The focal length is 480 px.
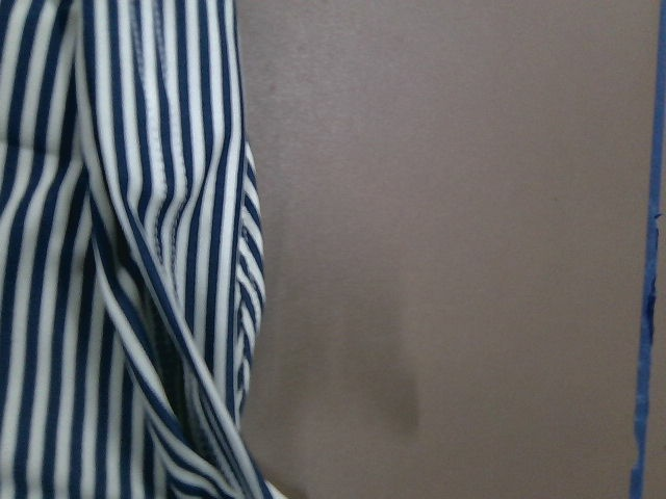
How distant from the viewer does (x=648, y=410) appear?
244 mm

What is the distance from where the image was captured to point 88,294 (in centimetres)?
13.6

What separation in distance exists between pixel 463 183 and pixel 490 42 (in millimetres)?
72

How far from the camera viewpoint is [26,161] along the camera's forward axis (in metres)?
0.133

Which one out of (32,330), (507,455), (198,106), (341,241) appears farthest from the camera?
(507,455)

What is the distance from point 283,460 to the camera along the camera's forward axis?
157mm

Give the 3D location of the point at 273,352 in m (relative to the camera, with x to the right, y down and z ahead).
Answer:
(-0.020, 0.035, 0.160)

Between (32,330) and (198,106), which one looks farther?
(198,106)

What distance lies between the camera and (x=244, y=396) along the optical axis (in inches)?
5.99

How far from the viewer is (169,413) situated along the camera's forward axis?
0.135m

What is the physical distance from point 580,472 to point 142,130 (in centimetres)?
22.9

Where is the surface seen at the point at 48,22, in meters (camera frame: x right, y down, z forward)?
(-0.082, -0.065, 0.137)

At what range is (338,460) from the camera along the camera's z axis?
16.6 cm

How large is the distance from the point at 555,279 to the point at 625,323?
0.179 ft

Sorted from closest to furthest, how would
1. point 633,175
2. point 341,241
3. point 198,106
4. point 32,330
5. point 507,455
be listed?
point 32,330 → point 198,106 → point 341,241 → point 507,455 → point 633,175

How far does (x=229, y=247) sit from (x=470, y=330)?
0.350 feet

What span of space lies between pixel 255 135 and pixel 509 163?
0.391 ft

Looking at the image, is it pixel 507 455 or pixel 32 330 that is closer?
pixel 32 330

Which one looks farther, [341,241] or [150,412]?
[341,241]

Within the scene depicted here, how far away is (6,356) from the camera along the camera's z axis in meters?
0.125

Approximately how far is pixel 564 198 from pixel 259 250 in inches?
6.16

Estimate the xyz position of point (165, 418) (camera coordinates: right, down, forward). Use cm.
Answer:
(-4.7, 4.8, 13.4)

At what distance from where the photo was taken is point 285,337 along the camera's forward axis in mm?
162
